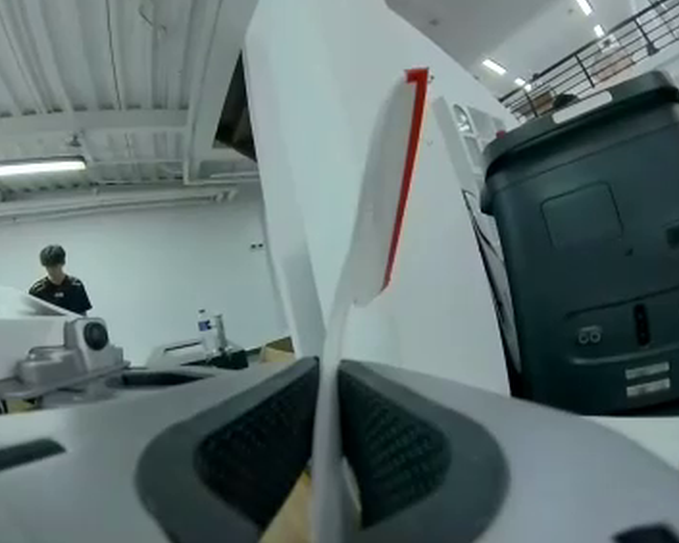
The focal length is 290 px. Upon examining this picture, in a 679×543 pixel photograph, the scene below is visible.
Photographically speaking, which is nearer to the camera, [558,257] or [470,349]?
[470,349]

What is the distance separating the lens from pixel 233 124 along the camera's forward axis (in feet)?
8.67

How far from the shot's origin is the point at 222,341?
1593mm

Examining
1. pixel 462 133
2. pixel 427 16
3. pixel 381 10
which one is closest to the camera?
pixel 381 10

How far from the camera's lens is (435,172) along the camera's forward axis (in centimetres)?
47.6

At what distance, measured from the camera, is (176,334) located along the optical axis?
11.066 feet

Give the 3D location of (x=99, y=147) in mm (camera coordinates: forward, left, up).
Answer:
(2336, 2533, 1193)

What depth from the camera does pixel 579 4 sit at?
276.0 cm

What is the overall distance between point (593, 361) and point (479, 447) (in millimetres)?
702

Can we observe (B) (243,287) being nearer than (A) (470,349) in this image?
No

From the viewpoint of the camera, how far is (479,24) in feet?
12.28

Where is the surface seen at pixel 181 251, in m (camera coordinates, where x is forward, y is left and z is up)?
(3.552, 2.067, 0.216)

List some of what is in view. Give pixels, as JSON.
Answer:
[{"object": "red-bladed squeegee", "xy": [349, 307]}]

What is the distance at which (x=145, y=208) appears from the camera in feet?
11.02

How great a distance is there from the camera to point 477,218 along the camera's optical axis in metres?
1.13

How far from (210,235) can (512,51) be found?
6.35 m

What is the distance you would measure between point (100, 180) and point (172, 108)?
5.293ft

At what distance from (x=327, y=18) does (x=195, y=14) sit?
172.1 cm
